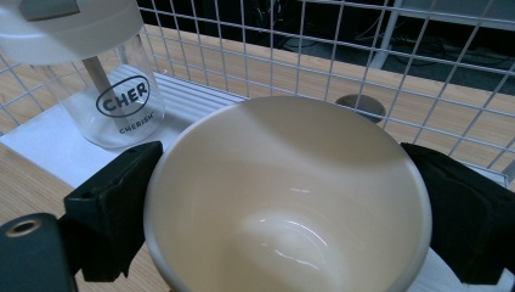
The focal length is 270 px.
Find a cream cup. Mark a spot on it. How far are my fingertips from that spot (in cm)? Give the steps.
Where the fingertips would meet: at (277, 161), depth ≈ 11.2 cm
Cream cup: at (286, 201), depth ≈ 12.0 cm
Ahead = object depth − fingertip depth = 12.0 − 11.2 = 0.8 cm
Right of the fingertips ≈ 0.4 cm
Down from the fingertips ≈ 1.9 cm
Straight-line distance = √(ahead² + right² + down²) = √(0.8² + 0.4² + 1.9²) = 2.1 cm
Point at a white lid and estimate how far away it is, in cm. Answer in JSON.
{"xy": [77, 37], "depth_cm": 14.5}
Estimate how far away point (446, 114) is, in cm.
25.4
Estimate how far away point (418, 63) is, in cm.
156.9
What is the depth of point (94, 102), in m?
0.179
